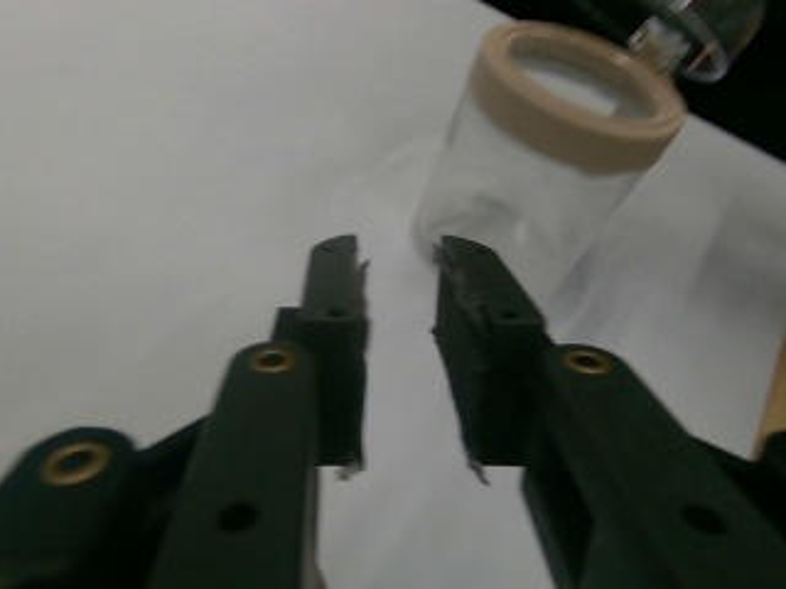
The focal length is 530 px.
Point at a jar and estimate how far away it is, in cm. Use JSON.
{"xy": [536, 185], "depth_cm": 19.1}
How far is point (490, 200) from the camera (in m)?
0.206
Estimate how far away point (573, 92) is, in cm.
21.8
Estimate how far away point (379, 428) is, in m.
0.189
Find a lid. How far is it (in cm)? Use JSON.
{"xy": [693, 28], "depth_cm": 20.3}
